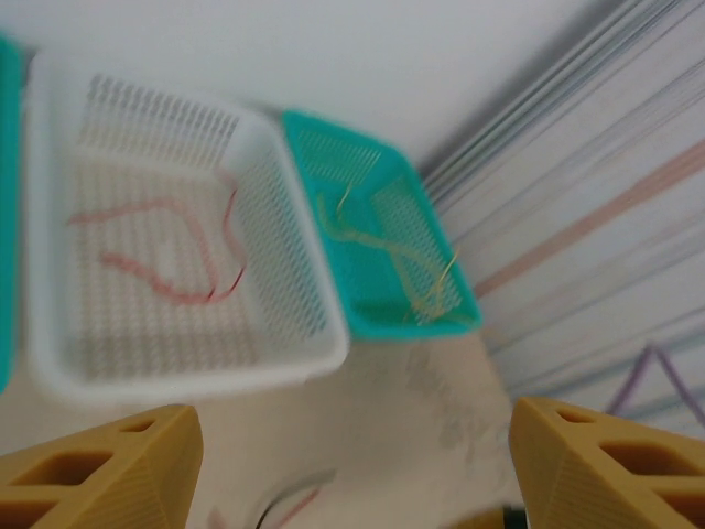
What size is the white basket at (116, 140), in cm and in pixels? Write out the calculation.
True span ≈ 26.8 cm
Edges: (28, 228), (313, 228)
Apparent span = 313 - 28 = 285 px
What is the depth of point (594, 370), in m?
0.713
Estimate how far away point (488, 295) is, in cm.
86.0
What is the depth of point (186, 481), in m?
0.088
